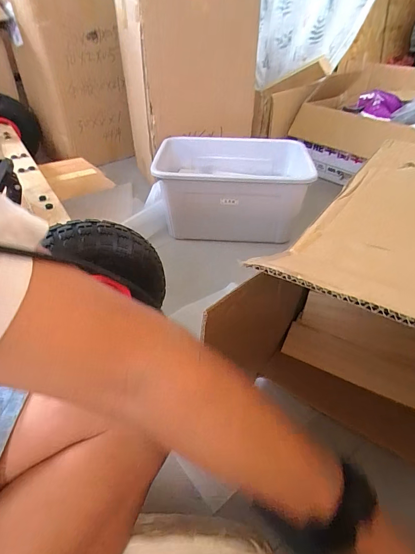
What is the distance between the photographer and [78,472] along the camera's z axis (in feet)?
0.907

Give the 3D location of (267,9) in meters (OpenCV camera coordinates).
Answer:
(0.265, -1.172, 1.461)

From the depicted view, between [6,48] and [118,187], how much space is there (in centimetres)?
62.0

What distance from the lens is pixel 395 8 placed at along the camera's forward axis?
1.142 meters

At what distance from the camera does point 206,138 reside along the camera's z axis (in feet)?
3.092

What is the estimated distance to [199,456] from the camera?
0.767 ft

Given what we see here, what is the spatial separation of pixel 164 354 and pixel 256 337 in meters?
0.377

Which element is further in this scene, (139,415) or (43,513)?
(43,513)

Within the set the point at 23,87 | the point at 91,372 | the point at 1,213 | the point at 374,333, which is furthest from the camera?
the point at 23,87

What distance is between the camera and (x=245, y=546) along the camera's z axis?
30.1 cm

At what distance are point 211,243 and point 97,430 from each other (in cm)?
64.7

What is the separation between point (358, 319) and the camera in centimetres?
56.0

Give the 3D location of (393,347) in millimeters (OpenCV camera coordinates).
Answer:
(303, 115, 542)

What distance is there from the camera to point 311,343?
0.586m

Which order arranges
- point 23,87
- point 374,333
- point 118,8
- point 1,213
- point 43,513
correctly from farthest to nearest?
1. point 23,87
2. point 118,8
3. point 374,333
4. point 43,513
5. point 1,213

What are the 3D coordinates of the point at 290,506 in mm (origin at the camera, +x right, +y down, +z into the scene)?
(58, 159, 230)

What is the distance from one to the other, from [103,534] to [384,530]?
221 millimetres

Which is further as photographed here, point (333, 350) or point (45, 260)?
point (333, 350)

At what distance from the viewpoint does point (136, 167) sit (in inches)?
51.65

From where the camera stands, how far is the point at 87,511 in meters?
0.267

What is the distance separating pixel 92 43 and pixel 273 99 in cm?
60.0

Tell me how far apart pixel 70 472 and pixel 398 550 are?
0.832 feet

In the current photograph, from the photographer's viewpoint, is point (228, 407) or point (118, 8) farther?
point (118, 8)
